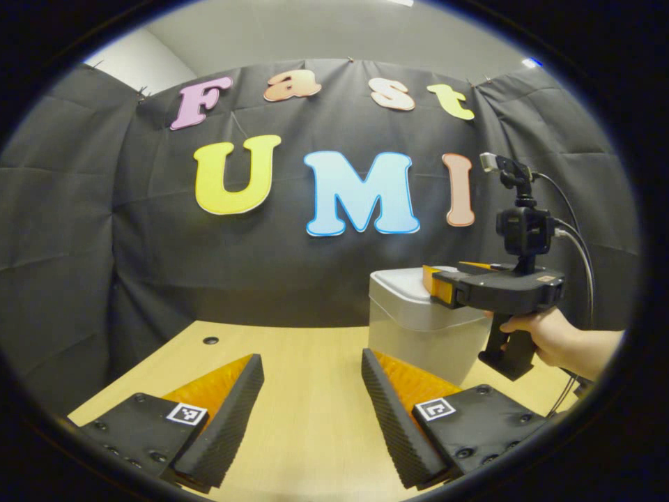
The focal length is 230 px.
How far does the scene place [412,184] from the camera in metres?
0.76

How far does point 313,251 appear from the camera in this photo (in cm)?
76.2

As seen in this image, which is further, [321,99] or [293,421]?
[321,99]

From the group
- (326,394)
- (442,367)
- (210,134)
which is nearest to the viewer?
(442,367)

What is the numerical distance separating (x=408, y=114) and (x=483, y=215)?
57.2cm

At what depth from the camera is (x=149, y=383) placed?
0.32 metres

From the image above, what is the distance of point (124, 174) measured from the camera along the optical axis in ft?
2.12

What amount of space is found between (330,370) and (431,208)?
70.5 centimetres

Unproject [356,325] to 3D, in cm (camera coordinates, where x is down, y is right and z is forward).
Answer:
(31.8, 9.0, 80.3)

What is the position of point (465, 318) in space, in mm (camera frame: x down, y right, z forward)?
(110, 199, 277)

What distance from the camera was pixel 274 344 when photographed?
65.5 cm

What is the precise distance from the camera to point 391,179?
74.4cm

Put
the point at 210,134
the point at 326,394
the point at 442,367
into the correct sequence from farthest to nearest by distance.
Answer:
the point at 210,134 > the point at 326,394 > the point at 442,367

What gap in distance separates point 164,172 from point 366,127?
85.5 centimetres

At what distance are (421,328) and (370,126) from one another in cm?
80.8

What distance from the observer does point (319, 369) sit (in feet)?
1.73

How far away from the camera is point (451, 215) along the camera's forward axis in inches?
30.43

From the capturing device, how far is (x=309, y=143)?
0.73 m

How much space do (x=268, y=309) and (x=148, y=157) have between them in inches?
37.42

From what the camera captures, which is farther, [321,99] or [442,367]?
[321,99]

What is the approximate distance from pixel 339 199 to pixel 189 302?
2.433 ft

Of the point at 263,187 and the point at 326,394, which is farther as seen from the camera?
the point at 263,187

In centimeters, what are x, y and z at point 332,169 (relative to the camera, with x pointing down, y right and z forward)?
(-32.1, 0.1, 73.2)
